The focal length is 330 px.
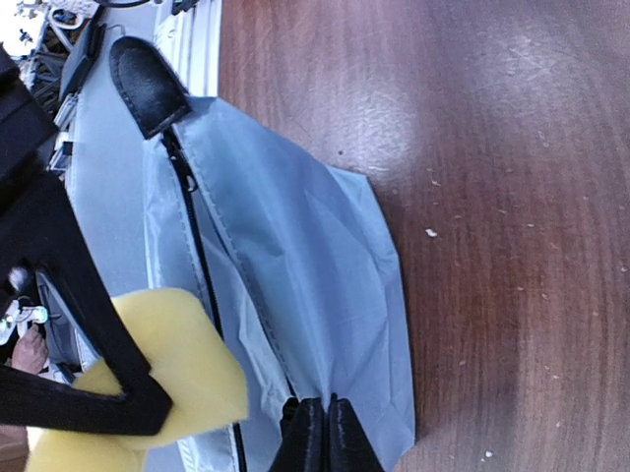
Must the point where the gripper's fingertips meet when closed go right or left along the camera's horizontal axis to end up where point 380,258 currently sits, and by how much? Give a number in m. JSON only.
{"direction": "right", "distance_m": 0.027}

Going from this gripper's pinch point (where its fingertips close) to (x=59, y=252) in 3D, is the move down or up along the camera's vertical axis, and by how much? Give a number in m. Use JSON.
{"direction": "up", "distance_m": 0.050}

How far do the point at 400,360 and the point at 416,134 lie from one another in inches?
4.38

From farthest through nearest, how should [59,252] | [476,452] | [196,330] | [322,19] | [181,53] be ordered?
[181,53], [322,19], [476,452], [196,330], [59,252]

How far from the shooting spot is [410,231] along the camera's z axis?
0.160 m

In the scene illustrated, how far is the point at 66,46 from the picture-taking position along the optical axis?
222.3cm

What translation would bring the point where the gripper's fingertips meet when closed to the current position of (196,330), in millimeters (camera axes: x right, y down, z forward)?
(-42, -23, 9)

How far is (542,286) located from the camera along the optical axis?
0.123m

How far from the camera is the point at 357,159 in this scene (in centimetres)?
17.6

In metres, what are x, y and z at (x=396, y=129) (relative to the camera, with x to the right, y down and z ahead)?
(0.039, -0.053, 0.162)

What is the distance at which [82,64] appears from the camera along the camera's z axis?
46.8cm

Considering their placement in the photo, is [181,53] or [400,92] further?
[181,53]

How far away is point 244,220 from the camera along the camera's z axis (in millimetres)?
103

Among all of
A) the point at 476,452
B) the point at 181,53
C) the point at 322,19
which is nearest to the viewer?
the point at 476,452

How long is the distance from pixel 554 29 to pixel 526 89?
1.47 inches

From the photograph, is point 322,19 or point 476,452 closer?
point 476,452

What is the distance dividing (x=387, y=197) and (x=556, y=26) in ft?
0.413

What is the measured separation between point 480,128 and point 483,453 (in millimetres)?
164

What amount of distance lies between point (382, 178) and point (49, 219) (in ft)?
0.479

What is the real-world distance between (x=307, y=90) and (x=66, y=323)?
848mm

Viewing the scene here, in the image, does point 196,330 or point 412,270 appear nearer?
point 196,330

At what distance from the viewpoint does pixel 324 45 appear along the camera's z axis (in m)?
0.186

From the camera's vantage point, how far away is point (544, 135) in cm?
12.0

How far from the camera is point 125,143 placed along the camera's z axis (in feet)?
1.156

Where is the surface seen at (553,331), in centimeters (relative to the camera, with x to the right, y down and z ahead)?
(10.4, 4.3, 11.9)

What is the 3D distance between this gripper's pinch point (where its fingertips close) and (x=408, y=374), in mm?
78

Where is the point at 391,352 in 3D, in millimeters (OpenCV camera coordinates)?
(33, 55, 147)
